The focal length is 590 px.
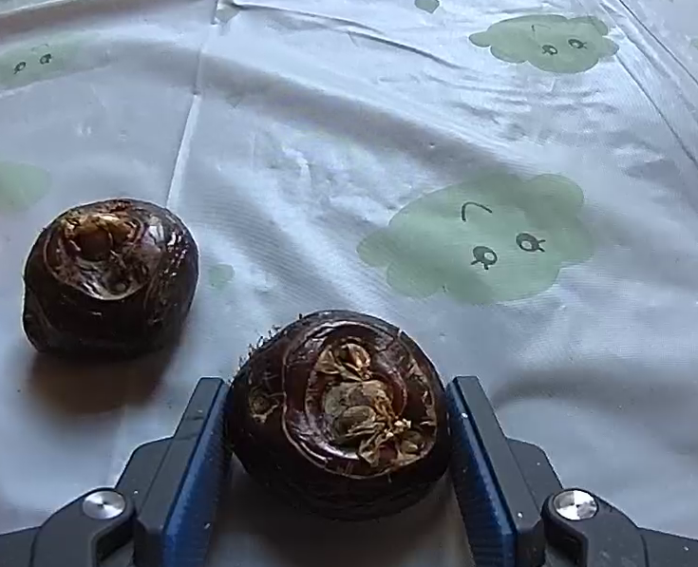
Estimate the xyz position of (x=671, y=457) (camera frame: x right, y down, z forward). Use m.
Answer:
(0.073, 0.040, 0.114)

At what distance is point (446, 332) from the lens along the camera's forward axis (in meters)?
0.14

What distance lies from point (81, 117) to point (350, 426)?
17.1 cm

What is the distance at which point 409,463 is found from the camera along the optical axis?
0.336 feet

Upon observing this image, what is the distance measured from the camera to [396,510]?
105 mm

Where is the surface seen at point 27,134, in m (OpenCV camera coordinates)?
(-0.128, -0.057, 0.202)

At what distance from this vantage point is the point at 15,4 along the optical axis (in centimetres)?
28.3

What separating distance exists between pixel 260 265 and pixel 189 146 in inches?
2.40

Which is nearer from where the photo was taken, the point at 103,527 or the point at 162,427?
the point at 103,527

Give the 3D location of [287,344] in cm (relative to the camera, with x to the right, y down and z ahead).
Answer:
(-1.2, 1.2, 11.3)

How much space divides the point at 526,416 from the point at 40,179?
0.567 ft

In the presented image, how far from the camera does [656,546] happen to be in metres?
0.07

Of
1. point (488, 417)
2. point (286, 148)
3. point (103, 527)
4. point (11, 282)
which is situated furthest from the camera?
point (286, 148)

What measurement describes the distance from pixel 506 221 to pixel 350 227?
1.74 inches

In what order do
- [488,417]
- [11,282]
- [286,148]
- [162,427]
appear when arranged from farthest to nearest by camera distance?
[286,148] > [11,282] > [162,427] > [488,417]

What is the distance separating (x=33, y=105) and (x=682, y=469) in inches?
10.26

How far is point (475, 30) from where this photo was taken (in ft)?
0.74

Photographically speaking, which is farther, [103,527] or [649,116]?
[649,116]

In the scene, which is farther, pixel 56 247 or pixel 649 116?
pixel 649 116

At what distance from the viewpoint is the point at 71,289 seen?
0.12m

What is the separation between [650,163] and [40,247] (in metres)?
0.18

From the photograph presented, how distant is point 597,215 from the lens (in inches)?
6.32

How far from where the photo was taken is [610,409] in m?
0.12
